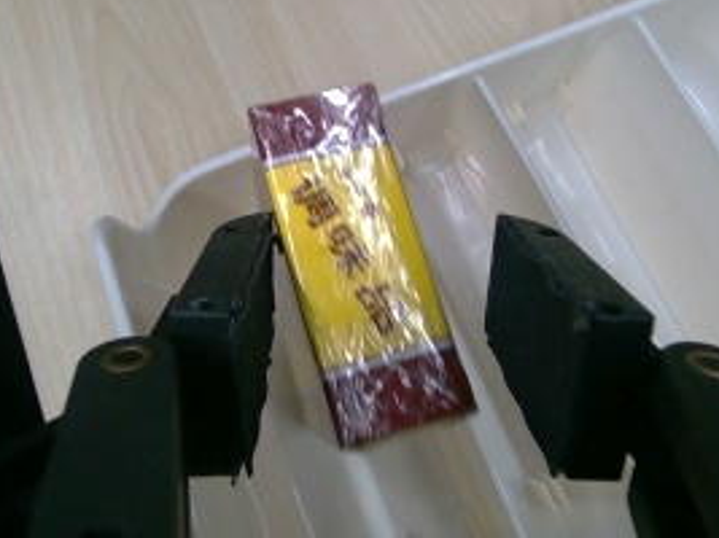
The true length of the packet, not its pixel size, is 0.067 m.
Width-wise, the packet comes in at 0.022 m.
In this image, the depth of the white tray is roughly 0.216 m.
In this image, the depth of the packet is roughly 0.114 m.
